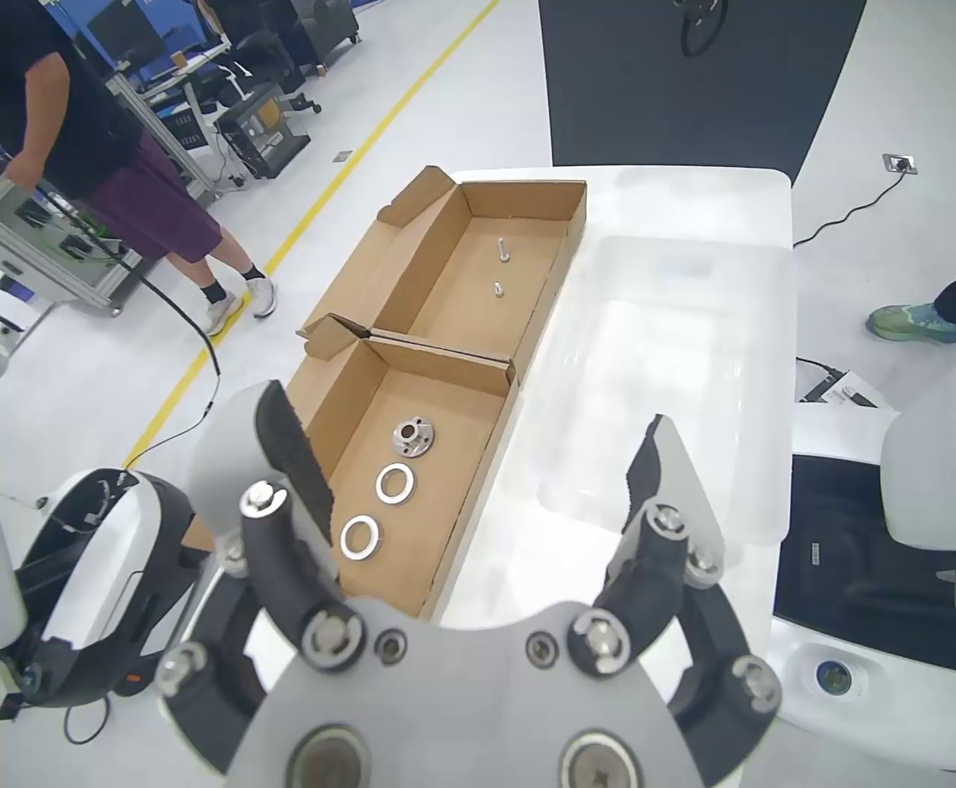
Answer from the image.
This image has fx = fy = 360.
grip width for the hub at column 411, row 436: 0.056 m
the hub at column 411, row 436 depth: 0.463 m
